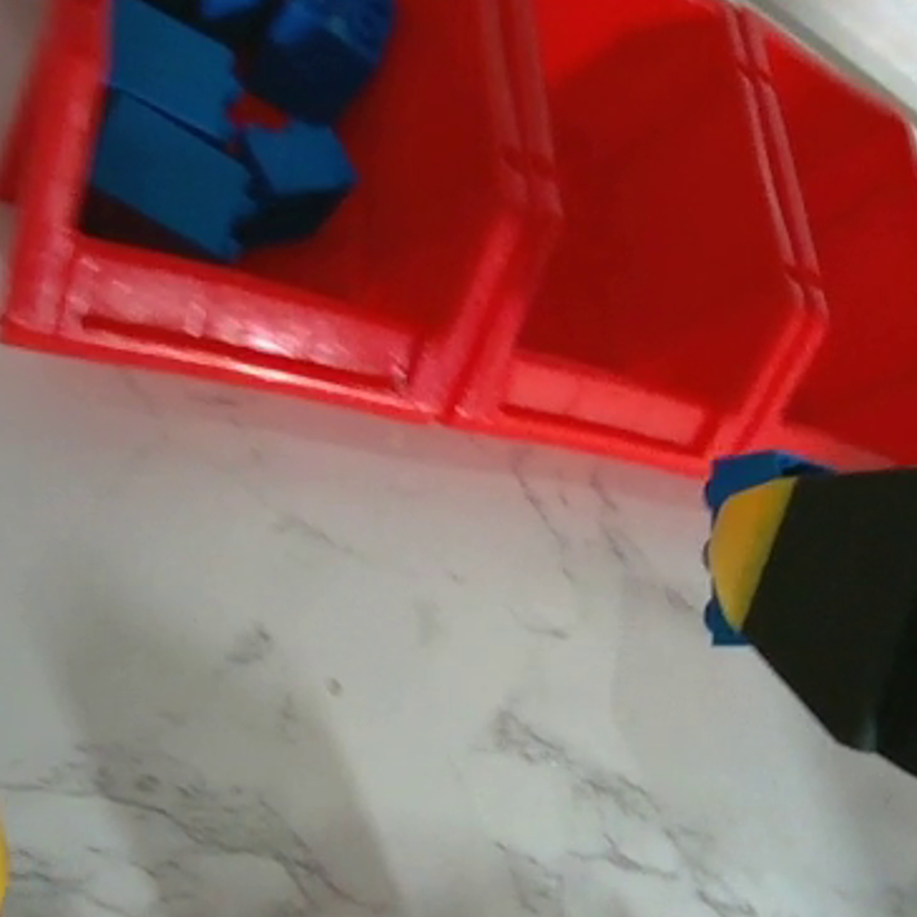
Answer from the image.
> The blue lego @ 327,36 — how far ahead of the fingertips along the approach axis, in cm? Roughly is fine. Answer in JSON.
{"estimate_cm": 26}
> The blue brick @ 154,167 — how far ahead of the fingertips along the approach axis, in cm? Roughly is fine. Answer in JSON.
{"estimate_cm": 19}
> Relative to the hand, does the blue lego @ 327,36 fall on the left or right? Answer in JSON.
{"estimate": "left"}
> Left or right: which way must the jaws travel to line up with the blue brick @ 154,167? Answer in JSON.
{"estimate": "left"}
